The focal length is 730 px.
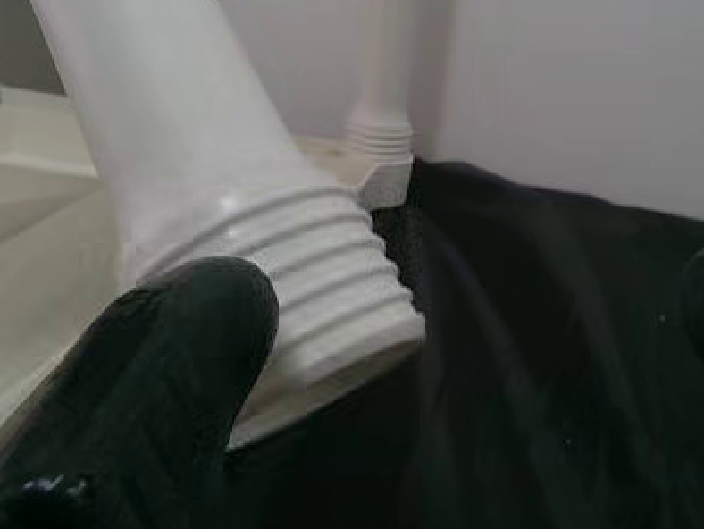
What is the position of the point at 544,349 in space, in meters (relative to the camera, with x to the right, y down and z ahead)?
(0.088, 0.039, 0.331)

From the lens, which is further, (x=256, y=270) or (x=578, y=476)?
(x=578, y=476)

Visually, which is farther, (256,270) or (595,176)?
(595,176)

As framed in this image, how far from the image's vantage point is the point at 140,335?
7.6 centimetres

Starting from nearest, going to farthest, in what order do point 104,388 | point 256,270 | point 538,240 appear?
point 104,388, point 256,270, point 538,240

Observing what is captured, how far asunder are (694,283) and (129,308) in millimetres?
70

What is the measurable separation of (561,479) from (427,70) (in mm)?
415

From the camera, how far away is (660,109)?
52.6cm

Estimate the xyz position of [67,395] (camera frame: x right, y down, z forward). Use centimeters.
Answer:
(-2.5, 1.1, 6.8)

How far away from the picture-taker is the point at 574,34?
534 millimetres

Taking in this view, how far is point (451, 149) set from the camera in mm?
594

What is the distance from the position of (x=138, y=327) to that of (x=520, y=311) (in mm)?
312

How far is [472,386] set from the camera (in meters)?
0.292

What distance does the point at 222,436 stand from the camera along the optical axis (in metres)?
0.083

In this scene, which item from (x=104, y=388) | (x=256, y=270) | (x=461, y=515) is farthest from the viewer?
(x=461, y=515)

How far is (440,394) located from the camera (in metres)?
0.284

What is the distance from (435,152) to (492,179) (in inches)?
2.09

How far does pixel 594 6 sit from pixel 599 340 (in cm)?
30.0

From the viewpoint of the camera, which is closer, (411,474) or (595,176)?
(411,474)

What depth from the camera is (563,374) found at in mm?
308

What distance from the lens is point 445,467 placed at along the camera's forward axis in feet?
0.784

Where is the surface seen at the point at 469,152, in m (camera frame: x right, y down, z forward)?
(0.097, -0.092, 0.589)

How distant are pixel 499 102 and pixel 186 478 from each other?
535 millimetres
